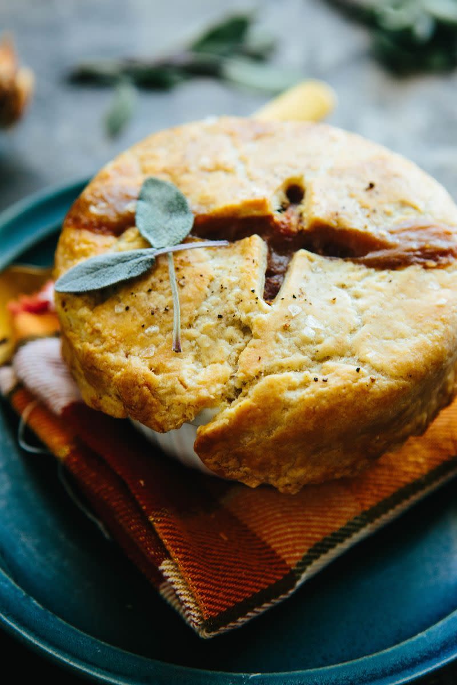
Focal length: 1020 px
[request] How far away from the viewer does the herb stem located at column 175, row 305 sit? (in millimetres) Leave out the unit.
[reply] 279
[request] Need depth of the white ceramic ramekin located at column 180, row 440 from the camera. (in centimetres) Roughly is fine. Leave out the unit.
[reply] 29
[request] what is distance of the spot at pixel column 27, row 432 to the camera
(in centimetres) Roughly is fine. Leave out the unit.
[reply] 33
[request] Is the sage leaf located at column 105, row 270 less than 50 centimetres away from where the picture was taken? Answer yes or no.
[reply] yes
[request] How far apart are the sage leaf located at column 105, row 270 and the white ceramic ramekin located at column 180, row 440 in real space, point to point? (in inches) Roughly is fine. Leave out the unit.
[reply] 2
